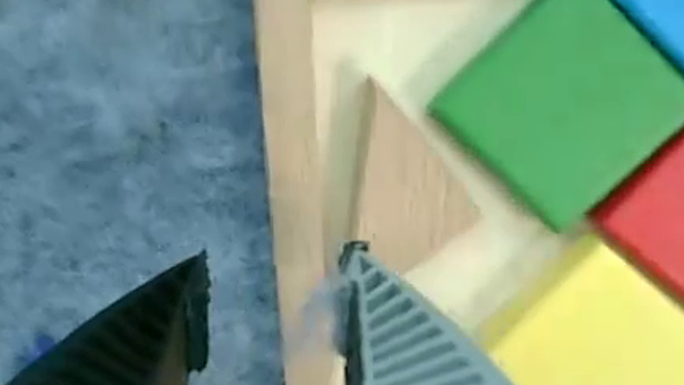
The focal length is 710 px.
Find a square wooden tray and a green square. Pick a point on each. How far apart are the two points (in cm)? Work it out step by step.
Square wooden tray: pixel (283, 103), depth ~ 13.6 cm
Green square: pixel (567, 93), depth ~ 13.1 cm
Difference in the image plane ~ 5.1 cm
Depth difference = 13.6 - 13.1 = 0.5 cm
Straight-line distance = sqrt(difference in the image plane**2 + depth difference**2) = sqrt(5.1**2 + 0.5**2) = 5.1 cm
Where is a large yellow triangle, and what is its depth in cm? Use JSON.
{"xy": [604, 376], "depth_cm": 14.0}
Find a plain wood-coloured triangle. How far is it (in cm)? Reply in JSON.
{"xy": [406, 198], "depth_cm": 14.3}
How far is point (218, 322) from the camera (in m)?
0.15
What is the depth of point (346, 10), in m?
0.14
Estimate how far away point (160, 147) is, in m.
0.15
